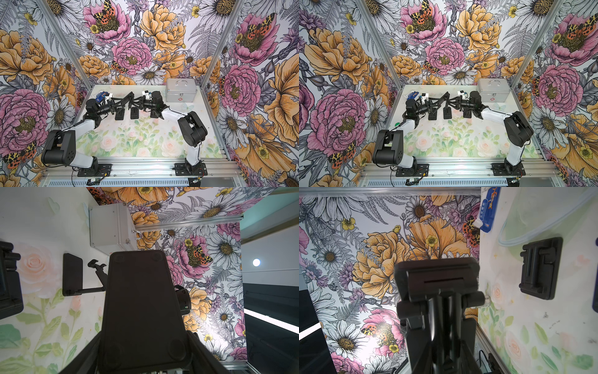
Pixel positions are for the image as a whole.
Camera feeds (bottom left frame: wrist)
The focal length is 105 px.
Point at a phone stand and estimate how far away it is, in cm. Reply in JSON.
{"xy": [142, 310], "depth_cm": 9.2}
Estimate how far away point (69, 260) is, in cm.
30.5
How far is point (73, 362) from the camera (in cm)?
5.9
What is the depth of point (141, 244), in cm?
84.4
